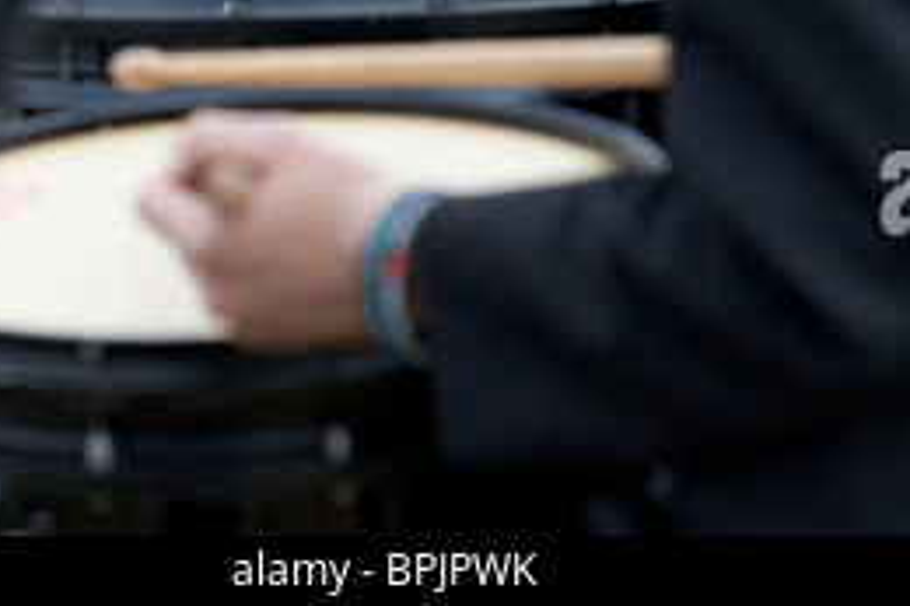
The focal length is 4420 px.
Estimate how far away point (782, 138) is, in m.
1.876
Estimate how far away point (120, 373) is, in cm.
203.7
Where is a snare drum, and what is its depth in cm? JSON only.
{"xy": [162, 376], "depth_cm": 203.4}
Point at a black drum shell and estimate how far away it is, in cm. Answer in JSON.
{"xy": [316, 5], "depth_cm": 240.0}
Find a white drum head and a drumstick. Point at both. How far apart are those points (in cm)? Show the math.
White drum head: at (120, 267), depth ≈ 214.7 cm
Drumstick: at (411, 64), depth ≈ 220.2 cm
Difference across the image ≈ 17.1 cm
Depth difference = 220.2 − 214.7 = 5.5 cm
Distance = √(difference across the image² + depth difference²) = √(17.1² + 5.5²) = 18.0 cm
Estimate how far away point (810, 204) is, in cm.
187.6
